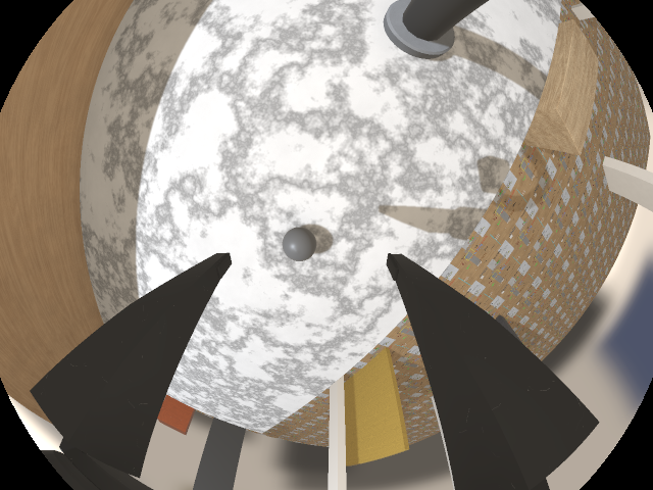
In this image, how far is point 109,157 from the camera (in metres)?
0.229

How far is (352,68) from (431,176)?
0.538 feet

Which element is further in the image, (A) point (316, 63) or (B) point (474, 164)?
(B) point (474, 164)

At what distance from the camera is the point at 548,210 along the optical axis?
1031 millimetres

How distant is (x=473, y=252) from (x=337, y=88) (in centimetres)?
138.3

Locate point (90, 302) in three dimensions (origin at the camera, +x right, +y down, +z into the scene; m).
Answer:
(-0.713, 0.174, 0.365)

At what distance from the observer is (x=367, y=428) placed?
1181mm

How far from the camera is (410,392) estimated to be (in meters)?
1.975

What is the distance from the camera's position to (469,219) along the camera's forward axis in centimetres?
27.1

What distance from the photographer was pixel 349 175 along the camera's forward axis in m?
0.253

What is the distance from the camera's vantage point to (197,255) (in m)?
0.307

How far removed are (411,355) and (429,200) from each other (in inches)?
71.38

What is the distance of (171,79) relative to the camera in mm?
188

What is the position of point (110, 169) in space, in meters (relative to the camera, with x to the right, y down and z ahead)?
(-0.386, -0.134, 0.239)

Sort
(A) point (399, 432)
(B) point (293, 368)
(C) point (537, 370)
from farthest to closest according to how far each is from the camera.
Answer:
(A) point (399, 432) > (B) point (293, 368) > (C) point (537, 370)

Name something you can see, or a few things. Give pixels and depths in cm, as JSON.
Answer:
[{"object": "ball", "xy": [299, 244], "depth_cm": 24.9}]

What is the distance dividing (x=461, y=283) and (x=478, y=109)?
1389 millimetres

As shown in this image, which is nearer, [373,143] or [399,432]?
[373,143]
